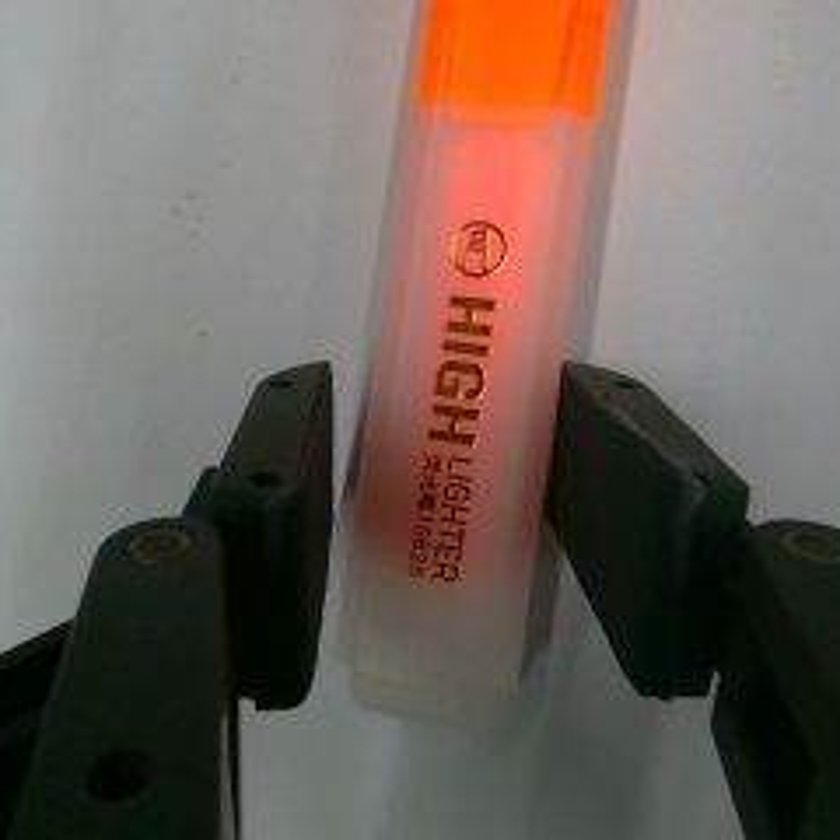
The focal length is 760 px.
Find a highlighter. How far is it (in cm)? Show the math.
Pixel: (442, 516)
Edge pixels: (379, 342), (556, 365)
Size in pixels = √((556 − 379)² + (365 − 342)²) = 178 px
Physical size ≈ 2.3 cm
Distance from the camera = focal length × physical size ÷ size in pixels = 760 × 2.3 ÷ 178 = 9.8 cm
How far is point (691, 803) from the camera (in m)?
0.107
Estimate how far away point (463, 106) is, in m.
0.095
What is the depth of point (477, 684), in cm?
10.0
